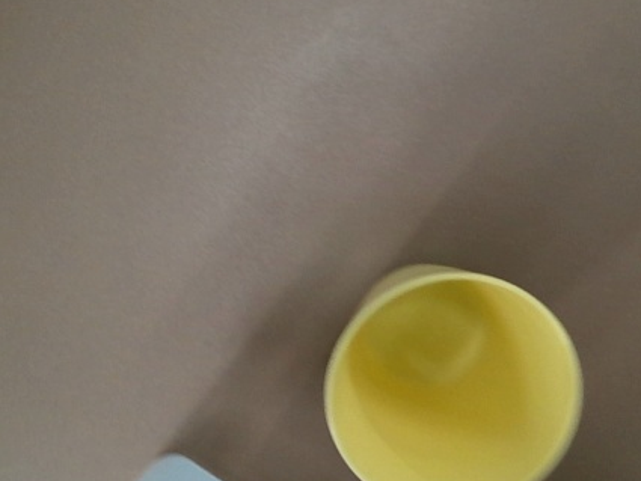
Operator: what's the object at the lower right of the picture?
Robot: a yellow cup
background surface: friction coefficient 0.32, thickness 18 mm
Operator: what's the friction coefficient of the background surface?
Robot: the background surface's friction coefficient is 0.32.
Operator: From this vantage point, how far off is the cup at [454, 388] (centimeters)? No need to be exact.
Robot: 25cm.
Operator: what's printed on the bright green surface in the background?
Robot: the surface isn't bright green, it's a plain greyish brown with nothing printed on it.
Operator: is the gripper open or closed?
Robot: can't tell from this view
